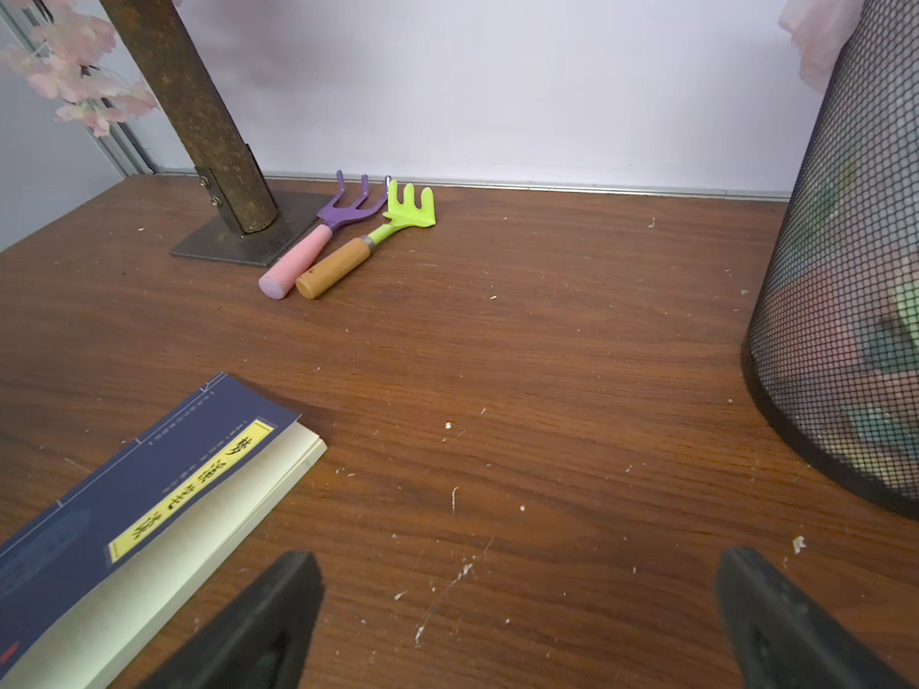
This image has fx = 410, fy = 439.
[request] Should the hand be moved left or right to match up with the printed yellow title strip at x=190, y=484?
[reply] left
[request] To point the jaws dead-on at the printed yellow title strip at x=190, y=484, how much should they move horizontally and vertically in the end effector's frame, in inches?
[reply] 8.6 in left, then 5.2 in down
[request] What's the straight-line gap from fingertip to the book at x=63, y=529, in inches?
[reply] 13.9 in
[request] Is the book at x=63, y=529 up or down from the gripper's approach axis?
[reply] down
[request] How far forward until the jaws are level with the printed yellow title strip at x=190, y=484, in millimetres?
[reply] 146 mm
